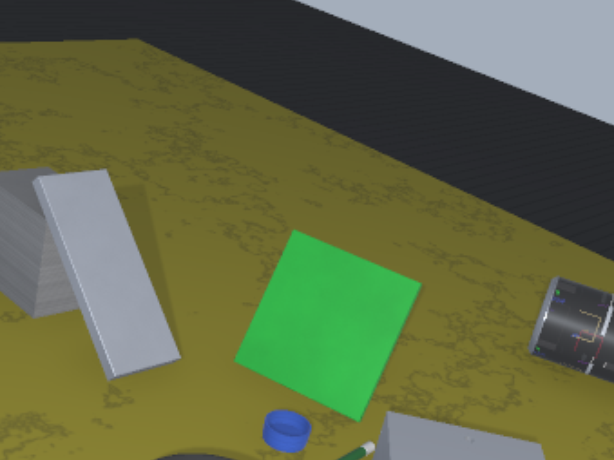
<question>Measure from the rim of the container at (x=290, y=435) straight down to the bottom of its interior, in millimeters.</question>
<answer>10</answer>
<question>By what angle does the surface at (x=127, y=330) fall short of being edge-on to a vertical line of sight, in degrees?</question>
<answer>49</answer>
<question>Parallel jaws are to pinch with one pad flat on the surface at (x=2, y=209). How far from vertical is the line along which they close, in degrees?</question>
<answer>90</answer>
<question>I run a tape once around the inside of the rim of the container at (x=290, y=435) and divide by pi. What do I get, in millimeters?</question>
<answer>31</answer>
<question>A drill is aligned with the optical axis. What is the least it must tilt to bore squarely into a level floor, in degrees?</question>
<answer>68</answer>
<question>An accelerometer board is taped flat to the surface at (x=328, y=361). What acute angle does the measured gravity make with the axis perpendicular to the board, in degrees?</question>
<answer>62</answer>
